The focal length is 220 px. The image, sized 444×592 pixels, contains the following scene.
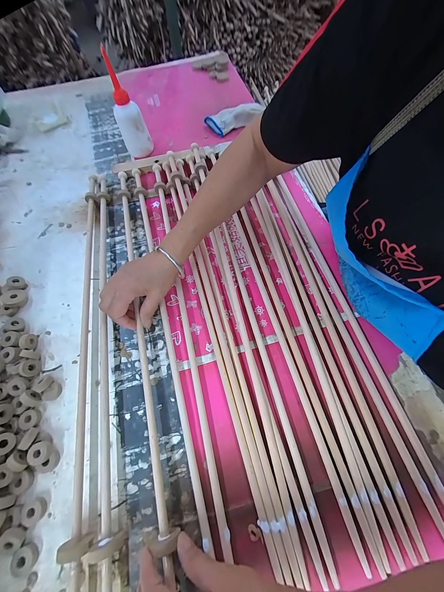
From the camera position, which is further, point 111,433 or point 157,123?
point 157,123

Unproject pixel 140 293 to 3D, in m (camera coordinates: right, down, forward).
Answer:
(-0.118, -0.004, 0.319)

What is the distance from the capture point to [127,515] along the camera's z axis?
10.71 inches

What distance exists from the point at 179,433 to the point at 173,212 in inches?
15.89

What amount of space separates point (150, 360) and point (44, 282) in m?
0.259

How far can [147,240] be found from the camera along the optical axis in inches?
17.18

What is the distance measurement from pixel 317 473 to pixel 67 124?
3.041 feet

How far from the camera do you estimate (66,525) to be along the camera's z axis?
10.57 inches

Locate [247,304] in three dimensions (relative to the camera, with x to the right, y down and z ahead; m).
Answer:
(0.044, 0.014, 0.378)

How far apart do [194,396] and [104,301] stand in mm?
192

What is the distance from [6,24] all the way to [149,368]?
1314 millimetres

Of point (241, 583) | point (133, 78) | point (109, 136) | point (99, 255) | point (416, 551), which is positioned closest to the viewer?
point (241, 583)

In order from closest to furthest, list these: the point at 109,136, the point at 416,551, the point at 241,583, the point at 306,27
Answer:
the point at 241,583 < the point at 416,551 < the point at 109,136 < the point at 306,27

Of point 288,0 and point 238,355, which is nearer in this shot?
point 238,355

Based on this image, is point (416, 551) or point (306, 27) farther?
point (306, 27)

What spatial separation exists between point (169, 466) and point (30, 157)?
742 millimetres

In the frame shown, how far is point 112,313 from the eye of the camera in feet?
1.041

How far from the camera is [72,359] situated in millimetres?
351

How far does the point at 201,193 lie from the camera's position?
0.338 meters

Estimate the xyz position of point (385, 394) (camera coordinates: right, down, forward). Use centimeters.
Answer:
(23.4, 14.1, 31.5)

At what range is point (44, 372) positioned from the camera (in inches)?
13.55

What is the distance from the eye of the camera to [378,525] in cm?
24.9

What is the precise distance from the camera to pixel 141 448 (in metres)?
0.300
